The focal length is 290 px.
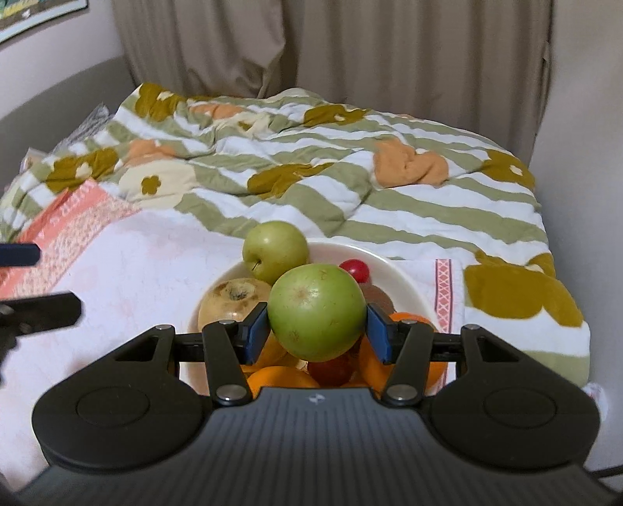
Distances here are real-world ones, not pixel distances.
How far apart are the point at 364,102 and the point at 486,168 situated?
0.686 meters

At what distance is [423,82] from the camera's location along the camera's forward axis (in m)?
1.043

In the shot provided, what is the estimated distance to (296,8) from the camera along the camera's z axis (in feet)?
3.070

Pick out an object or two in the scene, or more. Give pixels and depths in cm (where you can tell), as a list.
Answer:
- big green apple (317,311): 11.9 cm
- kiwi (376,298)
- yellow-brown apple (234,298): 19.1 cm
- smaller green apple (275,251): 22.1 cm
- red tomato (331,372): 17.4 cm
- cherry tomato (356,269)

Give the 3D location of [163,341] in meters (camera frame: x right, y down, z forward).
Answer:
(-0.048, 0.032, 0.079)

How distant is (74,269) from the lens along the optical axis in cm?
29.7

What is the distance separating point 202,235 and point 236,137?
58.9 cm

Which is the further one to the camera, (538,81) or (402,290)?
(538,81)

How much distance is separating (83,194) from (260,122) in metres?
0.698

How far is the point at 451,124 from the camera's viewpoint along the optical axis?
112.8 centimetres

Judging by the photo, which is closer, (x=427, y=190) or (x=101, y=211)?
(x=101, y=211)

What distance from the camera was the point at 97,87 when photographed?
1074 millimetres

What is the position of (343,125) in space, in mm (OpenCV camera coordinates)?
(99, -394, 956)

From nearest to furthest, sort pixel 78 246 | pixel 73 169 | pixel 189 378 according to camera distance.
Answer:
pixel 189 378, pixel 78 246, pixel 73 169

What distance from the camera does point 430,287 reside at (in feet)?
0.891

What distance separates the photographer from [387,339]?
99 mm

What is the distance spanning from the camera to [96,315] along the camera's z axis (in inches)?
9.80

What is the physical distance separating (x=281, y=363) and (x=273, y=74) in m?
1.255
